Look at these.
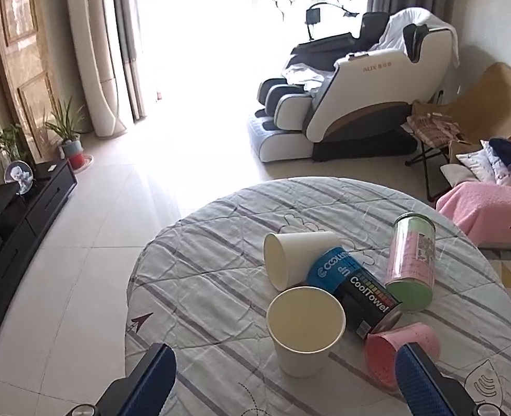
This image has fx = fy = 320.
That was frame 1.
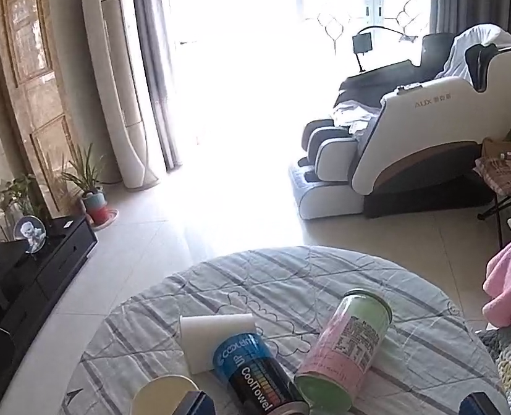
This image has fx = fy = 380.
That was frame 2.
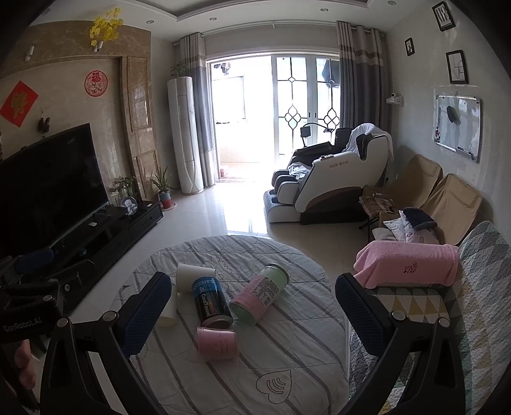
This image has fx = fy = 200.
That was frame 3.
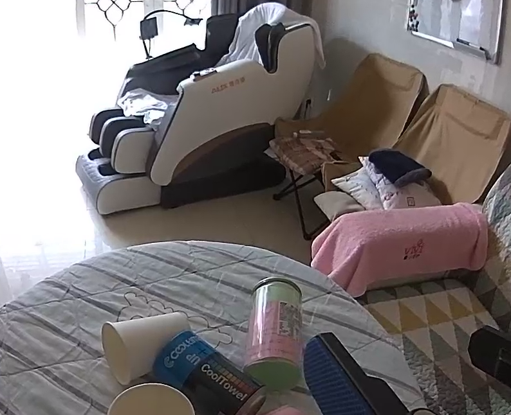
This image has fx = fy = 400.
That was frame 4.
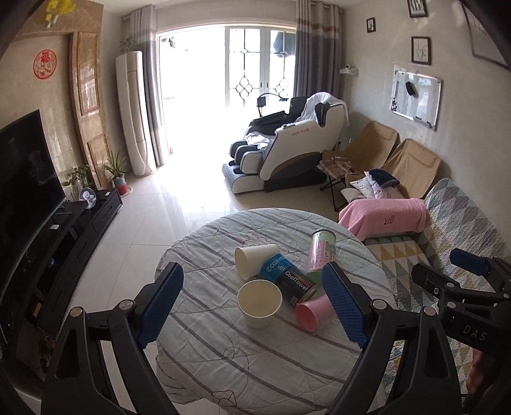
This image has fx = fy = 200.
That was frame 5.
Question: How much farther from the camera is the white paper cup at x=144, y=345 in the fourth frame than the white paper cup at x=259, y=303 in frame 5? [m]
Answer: 0.06

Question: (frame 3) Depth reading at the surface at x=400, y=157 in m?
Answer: 1.79

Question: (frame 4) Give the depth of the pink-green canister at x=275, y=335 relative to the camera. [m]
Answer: 0.42

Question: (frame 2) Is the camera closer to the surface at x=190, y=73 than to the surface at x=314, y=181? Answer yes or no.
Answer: No

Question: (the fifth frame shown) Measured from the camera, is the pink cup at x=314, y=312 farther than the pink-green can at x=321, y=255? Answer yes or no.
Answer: No

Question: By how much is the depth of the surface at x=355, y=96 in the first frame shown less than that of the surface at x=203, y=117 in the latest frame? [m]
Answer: 1.20

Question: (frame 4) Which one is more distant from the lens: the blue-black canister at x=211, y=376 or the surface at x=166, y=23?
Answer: surface at x=166, y=23

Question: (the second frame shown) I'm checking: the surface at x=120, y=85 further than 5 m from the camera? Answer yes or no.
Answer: No

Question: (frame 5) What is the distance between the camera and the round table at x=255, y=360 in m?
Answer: 0.27

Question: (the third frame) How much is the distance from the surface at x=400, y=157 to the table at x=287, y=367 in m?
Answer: 2.50

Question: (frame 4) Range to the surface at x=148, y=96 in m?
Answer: 2.10

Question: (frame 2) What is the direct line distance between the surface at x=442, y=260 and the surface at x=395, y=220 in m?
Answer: 0.39

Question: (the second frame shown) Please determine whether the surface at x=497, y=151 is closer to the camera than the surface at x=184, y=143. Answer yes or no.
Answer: Yes

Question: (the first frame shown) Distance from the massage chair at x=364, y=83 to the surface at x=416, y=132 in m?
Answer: 0.43

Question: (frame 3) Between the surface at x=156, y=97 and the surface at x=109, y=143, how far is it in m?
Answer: 0.98

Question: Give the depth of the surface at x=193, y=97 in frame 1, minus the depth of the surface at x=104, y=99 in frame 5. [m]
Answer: 1.46

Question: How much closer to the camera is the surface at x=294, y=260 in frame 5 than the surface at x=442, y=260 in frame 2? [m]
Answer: 1.11

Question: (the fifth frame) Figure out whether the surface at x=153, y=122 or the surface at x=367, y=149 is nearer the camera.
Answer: surface at x=367, y=149

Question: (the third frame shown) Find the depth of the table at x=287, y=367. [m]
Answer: 0.27

